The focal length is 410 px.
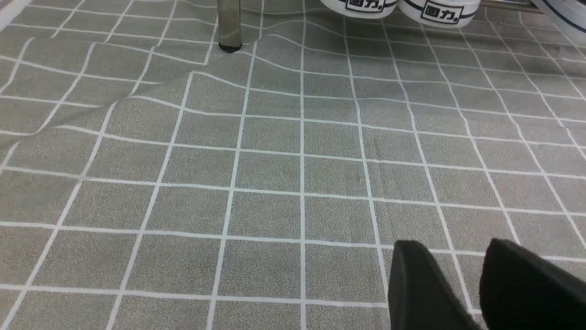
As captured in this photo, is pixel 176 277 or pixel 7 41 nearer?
pixel 176 277

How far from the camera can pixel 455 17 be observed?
0.330 meters

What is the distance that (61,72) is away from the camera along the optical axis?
34.7 centimetres

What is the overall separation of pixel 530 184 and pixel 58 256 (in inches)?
12.68

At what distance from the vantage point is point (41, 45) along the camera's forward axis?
37.2 cm

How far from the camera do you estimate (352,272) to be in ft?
0.796

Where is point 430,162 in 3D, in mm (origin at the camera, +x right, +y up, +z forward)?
(104, 6, 319)

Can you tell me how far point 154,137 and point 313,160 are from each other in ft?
0.387

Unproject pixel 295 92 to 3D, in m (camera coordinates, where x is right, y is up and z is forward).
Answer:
(0.000, 0.068, 0.365)

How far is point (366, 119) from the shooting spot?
347 mm

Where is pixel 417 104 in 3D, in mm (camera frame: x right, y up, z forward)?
(110, 59, 373)

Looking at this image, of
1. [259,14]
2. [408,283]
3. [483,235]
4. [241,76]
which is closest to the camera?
[408,283]

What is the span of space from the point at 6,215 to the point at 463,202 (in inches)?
11.53

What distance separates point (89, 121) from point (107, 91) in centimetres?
4.3

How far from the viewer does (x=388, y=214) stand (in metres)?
0.277

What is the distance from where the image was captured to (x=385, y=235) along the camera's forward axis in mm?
264

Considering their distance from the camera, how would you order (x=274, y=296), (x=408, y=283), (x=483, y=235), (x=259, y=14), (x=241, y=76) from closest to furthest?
1. (x=408, y=283)
2. (x=274, y=296)
3. (x=483, y=235)
4. (x=241, y=76)
5. (x=259, y=14)

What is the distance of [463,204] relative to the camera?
292 millimetres

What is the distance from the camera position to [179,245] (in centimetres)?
24.2

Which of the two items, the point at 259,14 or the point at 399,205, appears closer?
the point at 399,205

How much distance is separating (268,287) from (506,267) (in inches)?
5.88

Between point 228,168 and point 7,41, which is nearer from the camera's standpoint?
point 228,168

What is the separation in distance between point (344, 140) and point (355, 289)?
0.424ft
